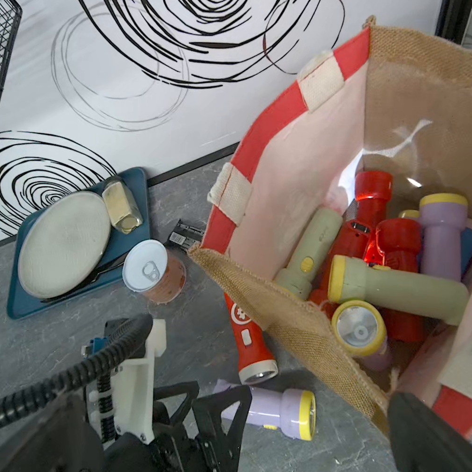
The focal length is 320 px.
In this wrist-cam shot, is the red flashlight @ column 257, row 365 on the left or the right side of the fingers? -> Right
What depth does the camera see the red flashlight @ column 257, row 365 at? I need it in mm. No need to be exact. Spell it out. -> Three hundred sixty-nine millimetres
